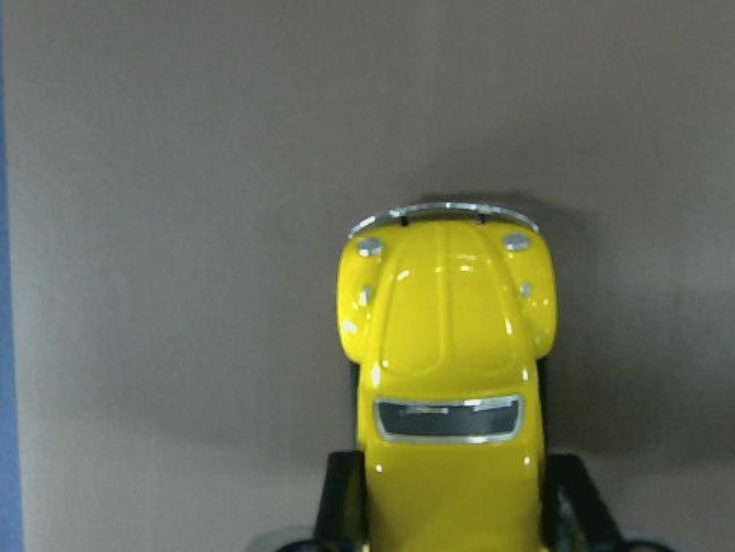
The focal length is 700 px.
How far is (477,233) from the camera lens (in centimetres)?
15.5

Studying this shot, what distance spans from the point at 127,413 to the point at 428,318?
86 millimetres

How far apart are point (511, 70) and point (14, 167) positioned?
0.410 ft

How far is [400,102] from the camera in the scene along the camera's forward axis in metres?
0.165

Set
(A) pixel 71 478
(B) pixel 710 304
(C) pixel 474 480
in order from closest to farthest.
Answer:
1. (C) pixel 474 480
2. (B) pixel 710 304
3. (A) pixel 71 478

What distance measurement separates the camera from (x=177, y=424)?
183mm

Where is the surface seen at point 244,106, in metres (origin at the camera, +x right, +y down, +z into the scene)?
(-0.030, -0.041, 0.169)

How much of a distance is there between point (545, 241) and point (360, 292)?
4.3 centimetres

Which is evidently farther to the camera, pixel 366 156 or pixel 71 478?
pixel 71 478

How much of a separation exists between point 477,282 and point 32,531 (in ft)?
0.450

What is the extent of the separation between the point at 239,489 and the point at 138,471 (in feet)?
0.088

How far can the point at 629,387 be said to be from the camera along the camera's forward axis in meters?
0.171

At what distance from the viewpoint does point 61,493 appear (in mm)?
190

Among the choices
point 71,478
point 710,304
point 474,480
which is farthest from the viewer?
point 71,478

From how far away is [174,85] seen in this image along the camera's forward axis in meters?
0.170

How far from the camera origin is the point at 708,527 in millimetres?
174

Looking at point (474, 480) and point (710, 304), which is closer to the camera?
point (474, 480)

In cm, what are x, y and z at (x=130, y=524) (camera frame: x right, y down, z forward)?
(-6.2, 6.5, 18.9)

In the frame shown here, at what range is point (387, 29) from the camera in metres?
0.163

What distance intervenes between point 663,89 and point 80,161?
0.142 m

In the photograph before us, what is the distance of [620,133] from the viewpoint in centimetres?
16.2

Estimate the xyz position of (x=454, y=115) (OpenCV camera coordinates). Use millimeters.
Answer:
(21, -38, 165)

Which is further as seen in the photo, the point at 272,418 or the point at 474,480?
the point at 272,418
